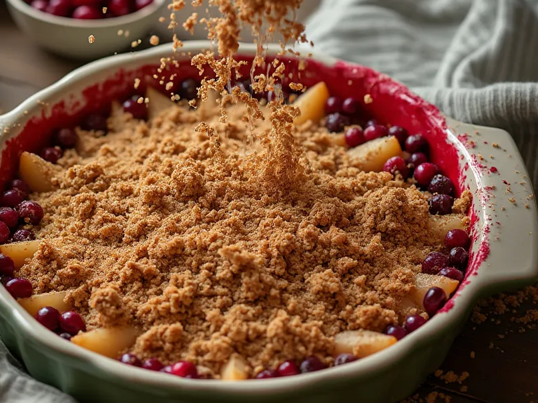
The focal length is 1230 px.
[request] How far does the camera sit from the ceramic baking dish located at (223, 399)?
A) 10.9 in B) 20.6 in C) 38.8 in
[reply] B
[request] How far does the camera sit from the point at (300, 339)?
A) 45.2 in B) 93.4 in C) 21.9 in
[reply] C
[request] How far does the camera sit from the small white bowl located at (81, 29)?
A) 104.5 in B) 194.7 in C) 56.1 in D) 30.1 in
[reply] D
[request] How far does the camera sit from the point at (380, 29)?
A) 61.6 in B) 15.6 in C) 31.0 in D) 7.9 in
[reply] C
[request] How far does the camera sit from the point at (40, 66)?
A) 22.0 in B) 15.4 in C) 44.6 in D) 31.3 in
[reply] D
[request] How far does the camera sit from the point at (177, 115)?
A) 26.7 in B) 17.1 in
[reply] A
